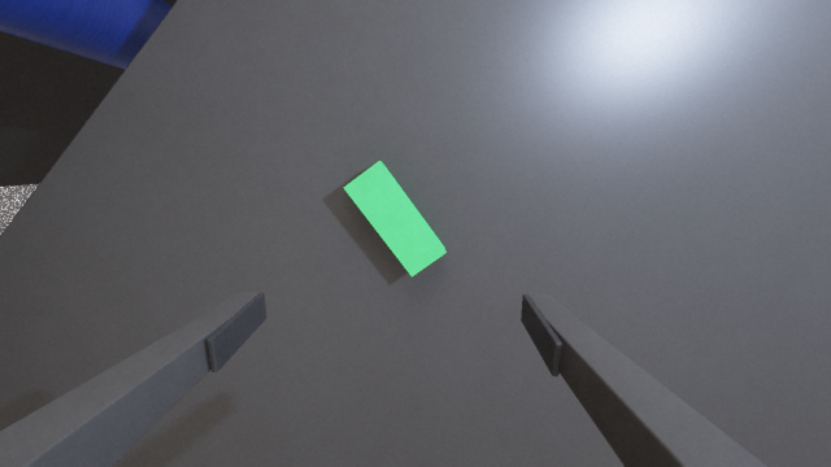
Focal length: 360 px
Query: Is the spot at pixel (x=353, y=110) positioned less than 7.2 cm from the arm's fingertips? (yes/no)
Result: No
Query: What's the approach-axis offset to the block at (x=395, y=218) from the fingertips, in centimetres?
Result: 11.9 cm ahead.
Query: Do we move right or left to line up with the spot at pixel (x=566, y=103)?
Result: That's right.
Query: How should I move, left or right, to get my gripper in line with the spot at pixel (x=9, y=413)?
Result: Left, that's it.
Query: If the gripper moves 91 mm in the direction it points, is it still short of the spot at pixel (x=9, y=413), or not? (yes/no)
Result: Yes
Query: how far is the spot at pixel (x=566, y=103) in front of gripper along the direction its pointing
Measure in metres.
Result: About 0.141 m, forward only.
